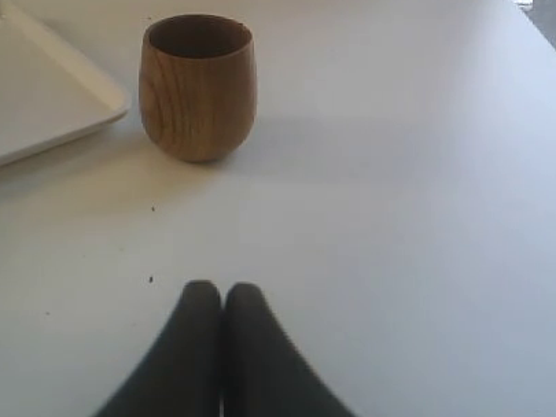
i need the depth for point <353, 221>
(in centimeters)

~41 cm

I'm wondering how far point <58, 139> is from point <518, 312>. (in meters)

~0.29 m

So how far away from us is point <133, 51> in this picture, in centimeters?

~56 cm

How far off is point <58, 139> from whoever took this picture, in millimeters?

~428 mm

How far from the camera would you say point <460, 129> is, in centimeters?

~50 cm

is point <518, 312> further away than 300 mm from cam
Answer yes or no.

yes

